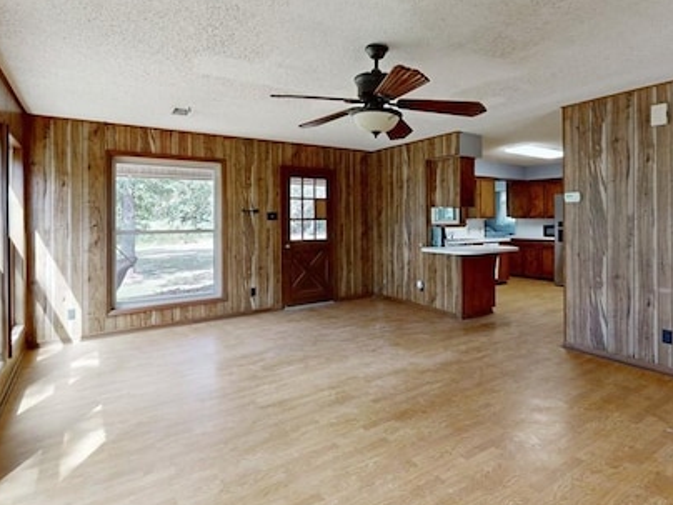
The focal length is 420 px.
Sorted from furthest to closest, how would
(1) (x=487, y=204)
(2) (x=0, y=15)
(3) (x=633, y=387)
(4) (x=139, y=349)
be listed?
(1) (x=487, y=204) → (4) (x=139, y=349) → (3) (x=633, y=387) → (2) (x=0, y=15)

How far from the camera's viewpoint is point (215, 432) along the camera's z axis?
2782mm

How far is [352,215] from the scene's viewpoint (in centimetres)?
667

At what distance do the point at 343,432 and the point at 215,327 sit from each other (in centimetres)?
301

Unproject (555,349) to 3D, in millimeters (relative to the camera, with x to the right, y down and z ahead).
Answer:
(2171, 938, 3980)

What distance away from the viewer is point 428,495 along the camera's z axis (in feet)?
6.73

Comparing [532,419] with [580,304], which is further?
[580,304]

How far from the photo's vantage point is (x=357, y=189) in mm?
6685

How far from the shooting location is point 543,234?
329 inches

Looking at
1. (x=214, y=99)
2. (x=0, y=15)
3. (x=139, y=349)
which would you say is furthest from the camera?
(x=139, y=349)

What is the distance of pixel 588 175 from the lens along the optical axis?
3640 millimetres

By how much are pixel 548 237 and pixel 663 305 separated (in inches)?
208

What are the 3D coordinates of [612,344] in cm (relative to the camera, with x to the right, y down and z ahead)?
(251, 82, 360)

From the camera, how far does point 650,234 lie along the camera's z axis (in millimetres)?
3233

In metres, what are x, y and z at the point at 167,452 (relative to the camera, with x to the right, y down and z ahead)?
(-0.92, 1.10, 2.59)

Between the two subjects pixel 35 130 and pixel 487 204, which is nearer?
pixel 35 130

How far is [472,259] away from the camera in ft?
17.3

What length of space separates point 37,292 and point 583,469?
17.1 feet

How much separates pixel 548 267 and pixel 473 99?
18.2ft

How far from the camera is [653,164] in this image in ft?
10.3

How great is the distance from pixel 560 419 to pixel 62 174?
5.26m

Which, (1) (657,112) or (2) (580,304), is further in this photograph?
(2) (580,304)

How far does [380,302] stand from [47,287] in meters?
4.05
